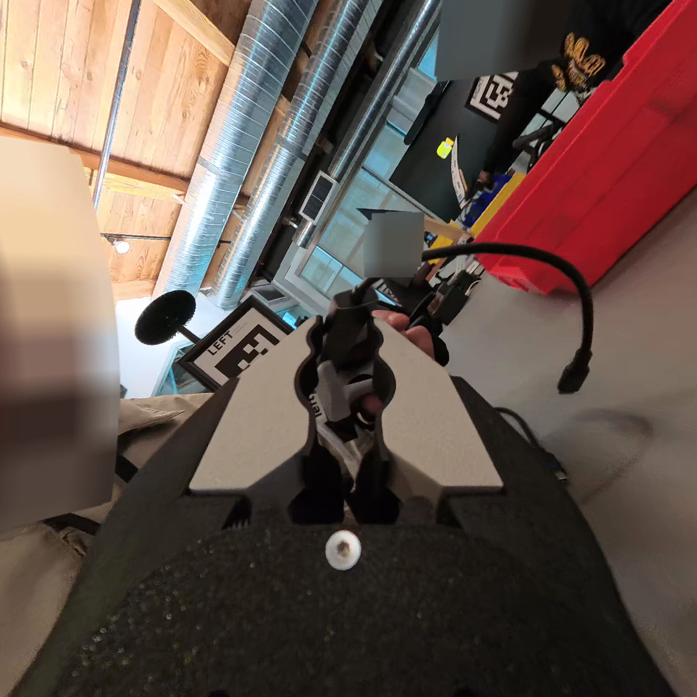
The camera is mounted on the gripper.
Q: Is the grey tabletop seen at (x=603, y=433) at a shallower depth than the framed black-and-white marker card seen at (x=241, y=354)?
1: Yes
2: No
A: 1
Q: nearer the camera? the red bin seen at (x=603, y=170) or the spot at pixel (x=610, y=540)
1: the spot at pixel (x=610, y=540)
2: the red bin seen at (x=603, y=170)
A: 1
Q: Calculate the distance from the spot at pixel (x=688, y=316) to the red bin seen at (x=603, y=170).
1: 15.6 centimeters
2: 31.2 centimeters
A: 1
Q: If I'm looking through this camera, how far away is the spot at pixel (x=327, y=160)?
1: 307.9 centimeters
2: 456.2 centimeters
A: 2
Q: does the camera sit more than 4 centimeters from the spot at pixel (x=383, y=458)
1: Yes
2: No
A: 1
Q: When you look at this picture and think about how far things are from the camera, which would you say is nearer, the spot at pixel (x=508, y=252) or the spot at pixel (x=408, y=94)?
1: the spot at pixel (x=508, y=252)
2: the spot at pixel (x=408, y=94)
A: 1
Q: What's the distance to the spot at pixel (x=688, y=316) from the camera position?
1: 16.7 centimeters
2: 53.7 centimeters
3: 30.0 centimeters
4: 9.3 centimeters
A: 1
